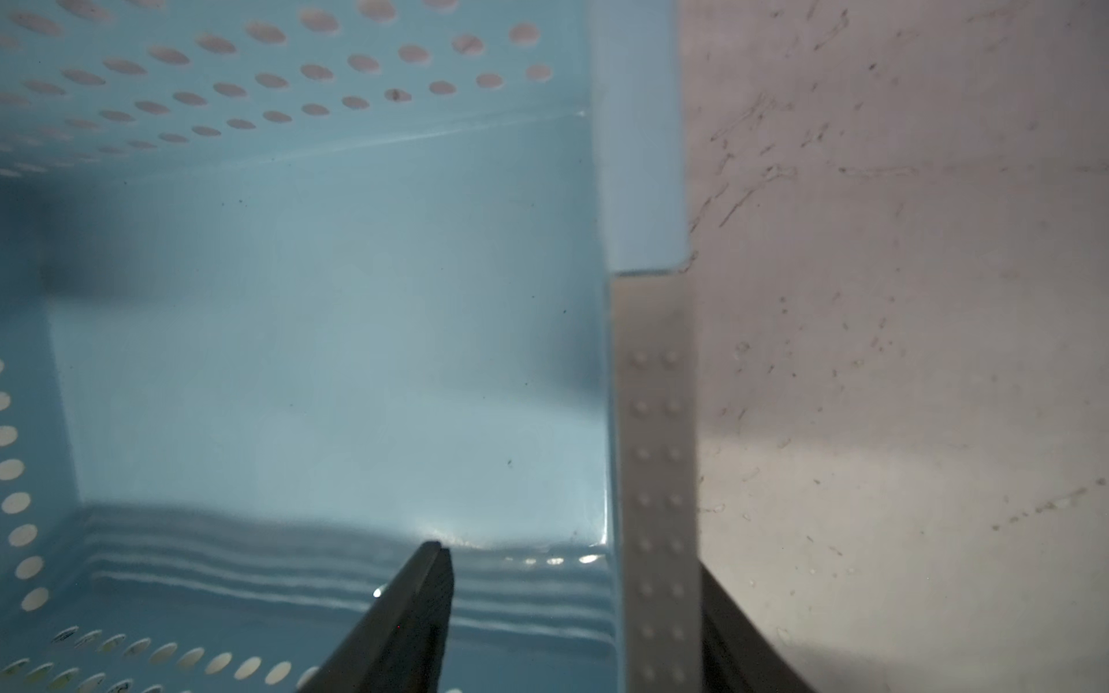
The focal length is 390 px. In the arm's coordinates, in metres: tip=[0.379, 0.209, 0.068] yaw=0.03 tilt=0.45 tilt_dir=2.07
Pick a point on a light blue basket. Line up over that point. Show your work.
Light blue basket: at (332, 208)
Spot straight below the gripper: (579, 476)
Gap right in the picture ≈ -0.096 m
Gap up in the picture ≈ 0.094 m
Picture right, in the arm's axes = (cos(yaw), sin(yaw)) = (cos(0.03), sin(0.03)) = (1.000, 0.030)
Picture up, in the arm's axes = (-sin(yaw), cos(yaw)) = (-0.030, 1.000)
Move = gap right × picture right + gap up × picture up = -0.096 × (1.000, 0.030) + 0.094 × (-0.030, 1.000) = (-0.099, 0.091) m
Target = tip + move = (0.379, 0.209) + (-0.099, 0.091) = (0.280, 0.300) m
Distance to move = √((-0.099)² + 0.091²) = 0.134 m
Lined up before moving (within 0.02 m)? 0.134 ≥ 0.02, so no
